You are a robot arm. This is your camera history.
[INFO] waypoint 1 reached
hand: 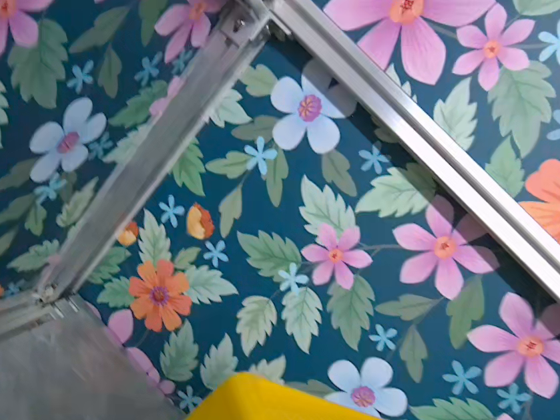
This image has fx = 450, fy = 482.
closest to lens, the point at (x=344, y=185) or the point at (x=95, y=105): The point at (x=95, y=105).
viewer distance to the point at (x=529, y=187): 47.9 cm.
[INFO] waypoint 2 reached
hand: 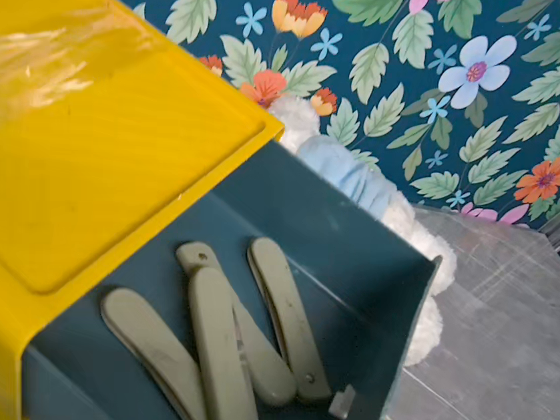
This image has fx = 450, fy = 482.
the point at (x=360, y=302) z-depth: 29.5 cm.
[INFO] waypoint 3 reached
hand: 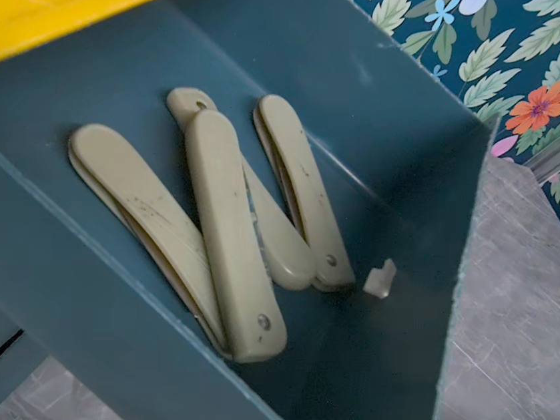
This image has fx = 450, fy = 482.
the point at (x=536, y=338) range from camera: 57.3 cm.
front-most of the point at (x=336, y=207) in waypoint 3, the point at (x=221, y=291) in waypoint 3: The point at (x=221, y=291) in waypoint 3.
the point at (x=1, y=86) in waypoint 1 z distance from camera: 30.0 cm.
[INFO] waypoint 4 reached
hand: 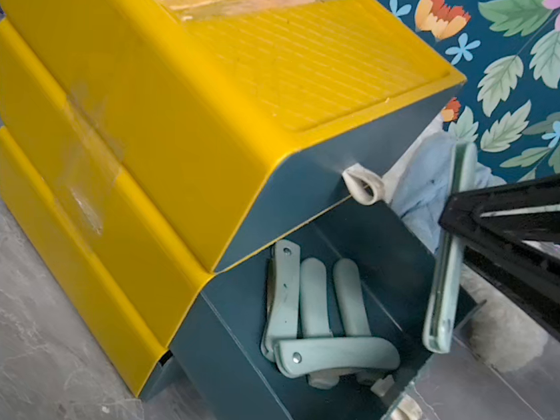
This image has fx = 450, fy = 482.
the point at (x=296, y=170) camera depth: 18.8 cm.
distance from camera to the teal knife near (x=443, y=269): 23.6 cm.
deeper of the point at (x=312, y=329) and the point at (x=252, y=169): The point at (x=312, y=329).
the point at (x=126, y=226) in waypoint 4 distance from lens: 23.7 cm.
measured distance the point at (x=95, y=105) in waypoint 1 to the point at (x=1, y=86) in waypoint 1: 10.9 cm.
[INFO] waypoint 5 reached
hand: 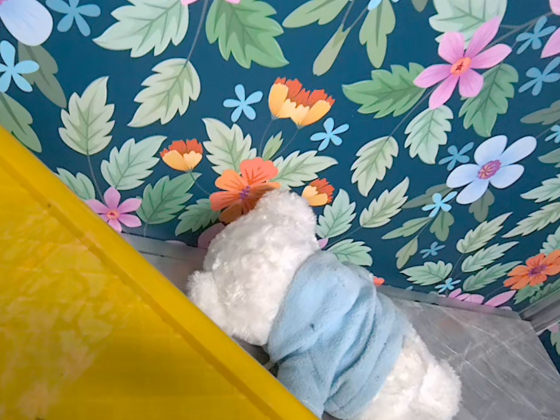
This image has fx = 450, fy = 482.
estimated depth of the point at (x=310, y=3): 36.2 cm.
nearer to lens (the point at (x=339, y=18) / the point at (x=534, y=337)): The point at (x=339, y=18).
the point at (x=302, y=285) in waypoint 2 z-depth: 29.3 cm.
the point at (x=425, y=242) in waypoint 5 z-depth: 61.6 cm.
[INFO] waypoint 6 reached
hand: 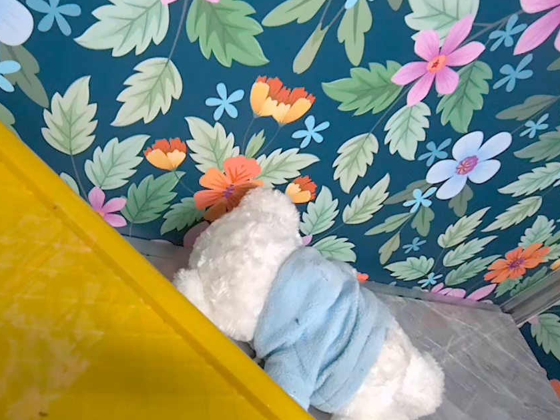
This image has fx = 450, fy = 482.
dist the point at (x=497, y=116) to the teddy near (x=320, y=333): 28.6 cm.
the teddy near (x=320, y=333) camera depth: 37.8 cm.
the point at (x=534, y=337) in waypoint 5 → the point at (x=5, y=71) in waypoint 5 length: 78.8 cm.
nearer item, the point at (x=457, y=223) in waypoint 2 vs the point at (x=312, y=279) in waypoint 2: The point at (x=312, y=279) in waypoint 2.
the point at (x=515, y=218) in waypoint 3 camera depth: 72.8 cm.
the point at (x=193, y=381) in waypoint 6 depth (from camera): 12.1 cm.
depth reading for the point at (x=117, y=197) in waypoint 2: 17.3 cm.
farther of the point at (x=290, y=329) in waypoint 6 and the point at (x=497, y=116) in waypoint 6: The point at (x=497, y=116) in waypoint 6.
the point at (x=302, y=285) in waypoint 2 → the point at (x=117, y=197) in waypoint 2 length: 15.2 cm.
